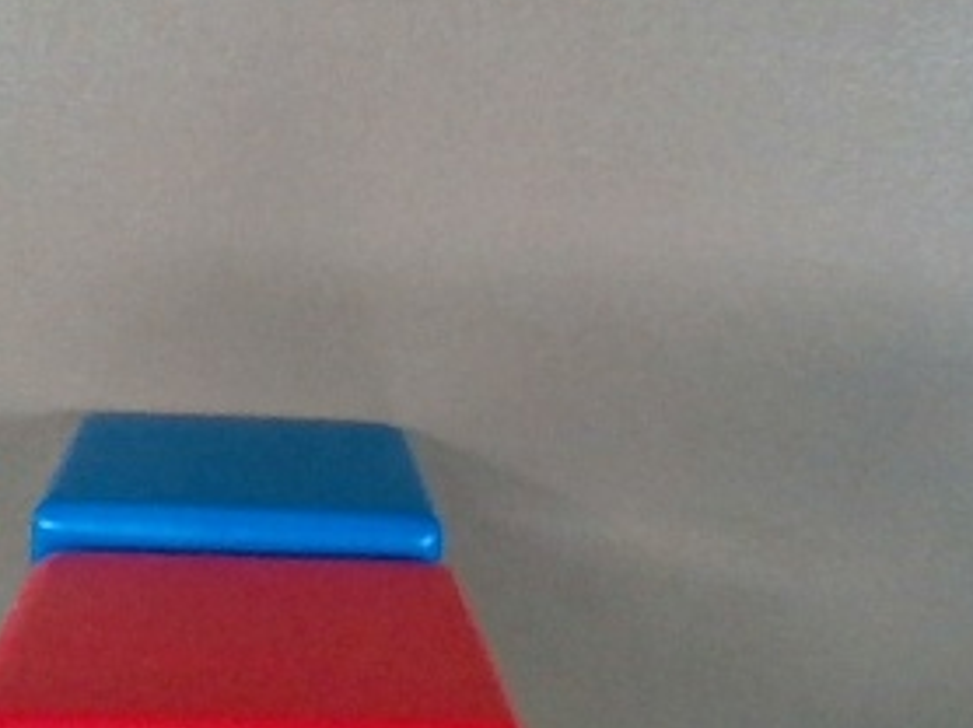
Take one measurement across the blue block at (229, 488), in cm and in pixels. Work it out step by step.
Real size ≈ 4.8 cm
Endpoints: (47, 488), (425, 488)
Apparent size = 425 - 47 = 378 px
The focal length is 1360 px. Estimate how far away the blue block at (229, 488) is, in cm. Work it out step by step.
Distance = focal length * real size / apparent size = 1360 * 4.8 / 378 = 17.3 cm
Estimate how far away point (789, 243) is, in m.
0.21
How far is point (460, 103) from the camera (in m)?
0.20
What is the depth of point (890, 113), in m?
0.20
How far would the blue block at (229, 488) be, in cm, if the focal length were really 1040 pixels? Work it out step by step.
Distance = focal length * real size / apparent size = 1040 * 4.8 / 378 = 13.2 cm
